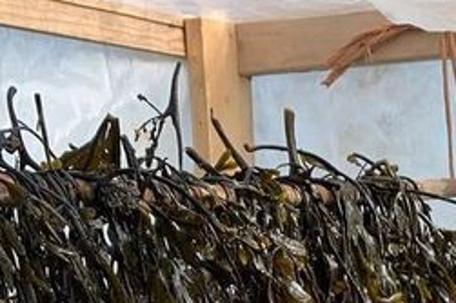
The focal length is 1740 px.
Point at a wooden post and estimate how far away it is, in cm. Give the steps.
Pixel: (217, 86)
Edge pixels: (208, 19), (218, 156)
Size in pixels = √((218 - 208)² + (156 - 19)²) = 137 px
Physical size ≈ 18.0 cm
Distance = focal length · physical size / size in pixels = 1740 · 18.0 / 137 = 228.6 cm
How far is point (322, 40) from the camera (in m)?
2.252
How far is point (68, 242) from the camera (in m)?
1.445
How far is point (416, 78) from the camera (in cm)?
226.1
